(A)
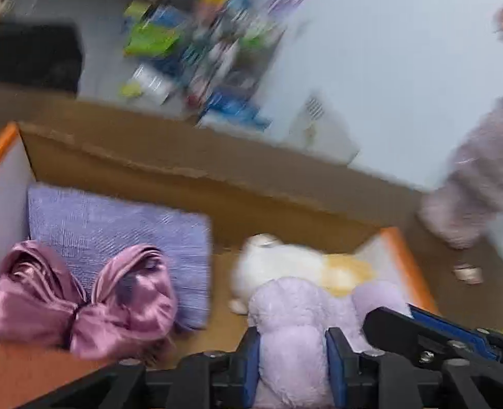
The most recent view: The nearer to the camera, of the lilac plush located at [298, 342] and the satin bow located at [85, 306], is the lilac plush.
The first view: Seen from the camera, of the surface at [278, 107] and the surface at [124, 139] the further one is the surface at [278, 107].
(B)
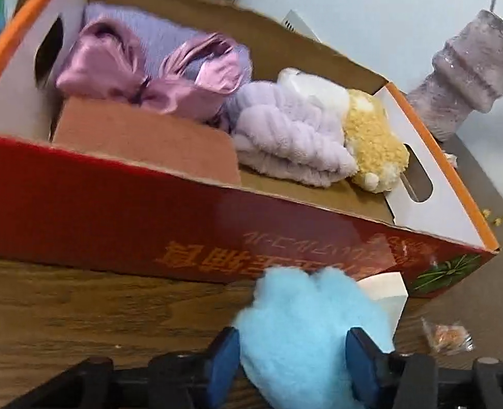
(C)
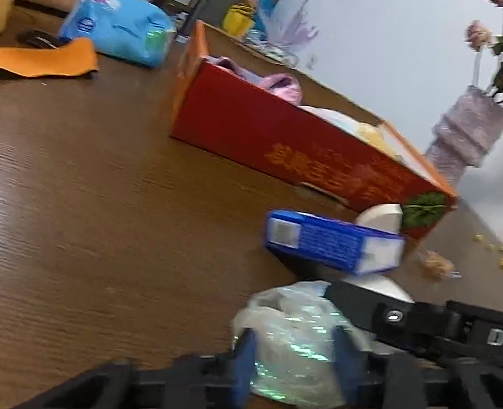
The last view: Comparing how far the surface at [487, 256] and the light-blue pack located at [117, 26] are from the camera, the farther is the surface at [487, 256].
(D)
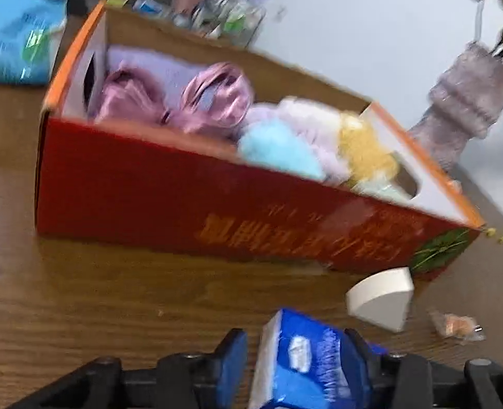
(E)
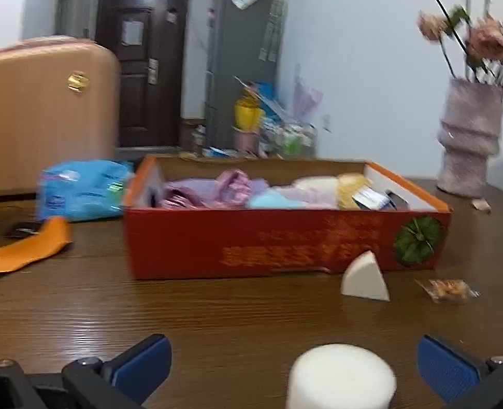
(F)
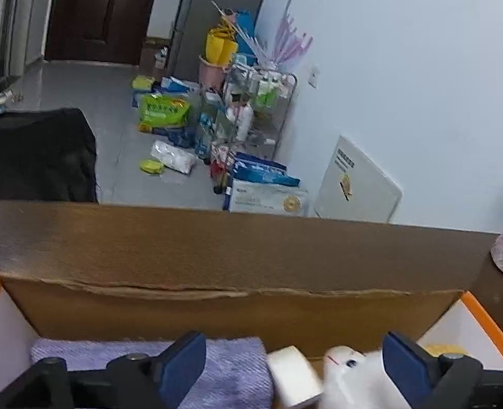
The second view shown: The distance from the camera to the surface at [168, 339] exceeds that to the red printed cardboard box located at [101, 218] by 22 millimeters.
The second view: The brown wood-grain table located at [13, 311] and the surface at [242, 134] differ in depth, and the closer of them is the brown wood-grain table located at [13, 311].
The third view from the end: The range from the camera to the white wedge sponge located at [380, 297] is 231 millimeters.
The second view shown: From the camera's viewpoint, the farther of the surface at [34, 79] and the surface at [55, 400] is the surface at [34, 79].
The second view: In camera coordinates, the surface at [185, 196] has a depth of 138 millimeters.
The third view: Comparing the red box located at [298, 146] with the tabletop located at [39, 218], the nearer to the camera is the tabletop.
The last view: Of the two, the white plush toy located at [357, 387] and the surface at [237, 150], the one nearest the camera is the white plush toy located at [357, 387].
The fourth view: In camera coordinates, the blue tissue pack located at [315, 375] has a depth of 151 millimeters.
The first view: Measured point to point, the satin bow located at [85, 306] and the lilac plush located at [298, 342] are 130 millimeters apart.
